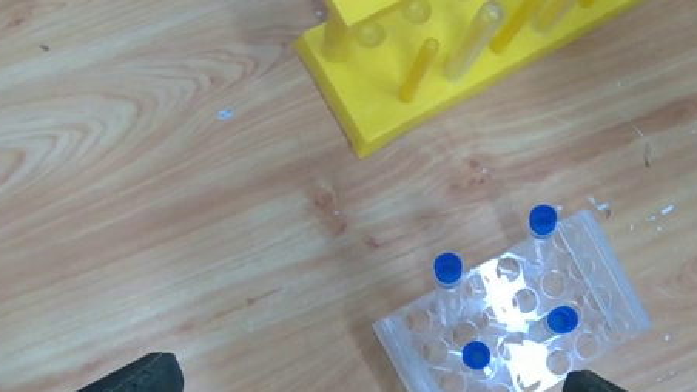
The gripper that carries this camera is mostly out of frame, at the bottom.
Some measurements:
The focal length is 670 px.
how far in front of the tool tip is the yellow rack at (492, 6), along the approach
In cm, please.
22.1 cm.
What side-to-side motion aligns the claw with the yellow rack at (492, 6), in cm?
Right: 5.4 cm.
